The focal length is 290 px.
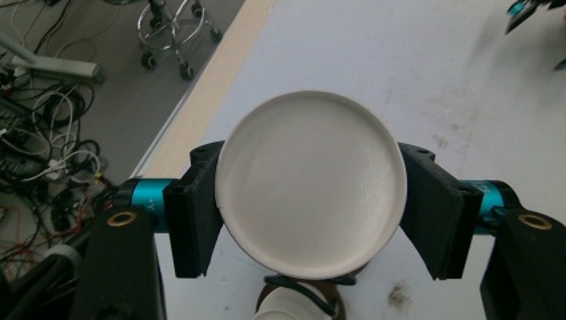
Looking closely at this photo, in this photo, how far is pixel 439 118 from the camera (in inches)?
15.73

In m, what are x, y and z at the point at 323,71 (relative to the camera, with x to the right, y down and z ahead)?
(0.066, -0.138, 0.455)

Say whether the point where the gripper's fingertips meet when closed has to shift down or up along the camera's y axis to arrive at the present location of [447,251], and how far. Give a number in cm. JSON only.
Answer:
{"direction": "down", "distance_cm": 1.7}

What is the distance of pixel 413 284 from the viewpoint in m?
0.334

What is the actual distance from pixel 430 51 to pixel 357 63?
111 millimetres

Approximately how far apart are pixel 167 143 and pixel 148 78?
1.017 m

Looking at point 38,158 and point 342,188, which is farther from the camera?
point 38,158

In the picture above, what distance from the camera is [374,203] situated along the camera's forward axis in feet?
0.275

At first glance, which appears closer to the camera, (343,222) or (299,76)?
(343,222)

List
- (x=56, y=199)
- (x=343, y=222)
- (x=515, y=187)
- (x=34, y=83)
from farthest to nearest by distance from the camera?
1. (x=34, y=83)
2. (x=56, y=199)
3. (x=515, y=187)
4. (x=343, y=222)

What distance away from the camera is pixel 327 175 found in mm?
86

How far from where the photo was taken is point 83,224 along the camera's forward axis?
1.093 meters

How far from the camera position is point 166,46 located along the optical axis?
1323 mm

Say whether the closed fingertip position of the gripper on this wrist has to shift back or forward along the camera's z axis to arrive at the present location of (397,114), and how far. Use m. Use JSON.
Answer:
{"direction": "forward", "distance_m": 0.299}

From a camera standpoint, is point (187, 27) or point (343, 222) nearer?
point (343, 222)

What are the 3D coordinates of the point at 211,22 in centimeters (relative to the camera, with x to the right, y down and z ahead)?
(-32.8, -64.2, 134.8)

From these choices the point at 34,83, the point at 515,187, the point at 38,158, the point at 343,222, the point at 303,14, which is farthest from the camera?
the point at 34,83

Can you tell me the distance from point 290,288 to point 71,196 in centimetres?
124.2

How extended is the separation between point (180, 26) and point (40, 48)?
81.7 centimetres

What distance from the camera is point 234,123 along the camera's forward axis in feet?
1.466

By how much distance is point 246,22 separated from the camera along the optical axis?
529 millimetres

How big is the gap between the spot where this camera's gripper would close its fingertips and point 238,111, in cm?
35.9

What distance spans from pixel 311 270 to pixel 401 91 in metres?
0.402

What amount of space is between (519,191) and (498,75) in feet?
0.556

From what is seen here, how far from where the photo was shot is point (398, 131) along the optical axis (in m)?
0.402

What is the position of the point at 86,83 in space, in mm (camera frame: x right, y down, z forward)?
(-941, -364, 1380)

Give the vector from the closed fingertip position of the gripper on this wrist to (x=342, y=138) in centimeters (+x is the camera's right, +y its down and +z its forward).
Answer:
(0.8, -1.3, -2.5)
